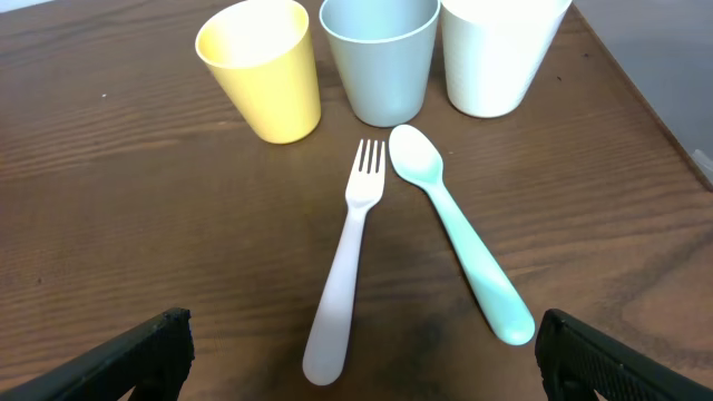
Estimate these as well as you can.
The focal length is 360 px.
Estimate how much forward motion is left before the fingertips come level with the fork. (Unit: centimetres) 6.9 cm
Shift needed to aim at the yellow cup at (253, 40), excluding any forward motion in centimetres? left 7.8 cm and up 6.2 cm
What is the grey cup at (380, 29)'s position relative to the fingertips, in the tool frame in centimetres? right 1.6 cm, up 6.9 cm and forward 23.3 cm
How do I reposition the tool tip sideways and up or down so it's aimed at the fork in centimetres? left 1.8 cm and down 8.6 cm
Relative to the TCP, is the teal spoon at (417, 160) off to the right? yes
How far must you still advance to be level with the teal spoon in centimetres? 17.0 cm
